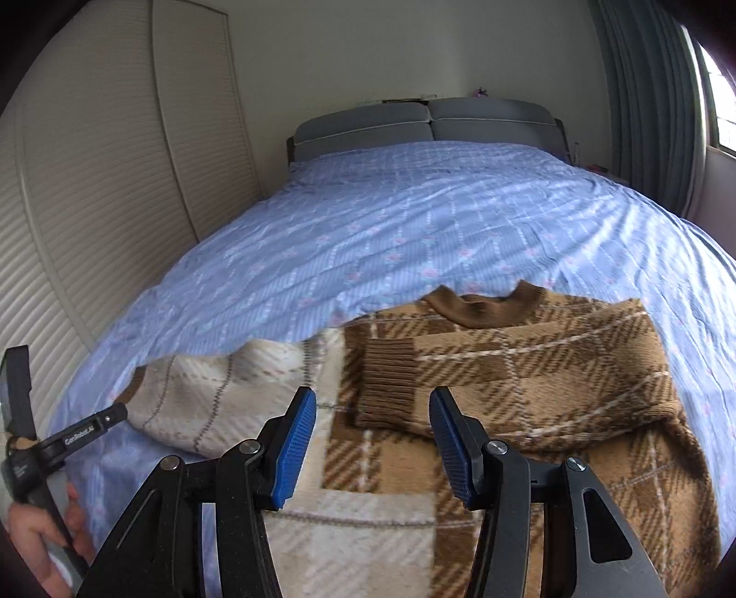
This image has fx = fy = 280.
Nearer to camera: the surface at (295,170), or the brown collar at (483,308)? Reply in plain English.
Should be the brown collar at (483,308).
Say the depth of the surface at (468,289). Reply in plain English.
Its depth is about 31.9 centimeters.
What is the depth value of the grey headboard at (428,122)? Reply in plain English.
I'd estimate 145.3 centimeters.
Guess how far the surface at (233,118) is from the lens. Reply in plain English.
The depth is 158.6 centimeters.
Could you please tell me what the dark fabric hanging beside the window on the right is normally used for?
It is a curtain, normally used to block light and give privacy at a window.
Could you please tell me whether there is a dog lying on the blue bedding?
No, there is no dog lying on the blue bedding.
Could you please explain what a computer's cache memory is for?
Cache memory keeps frequently used data close to the processor so that it can be accessed more quickly.
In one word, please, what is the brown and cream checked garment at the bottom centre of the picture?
Sweater
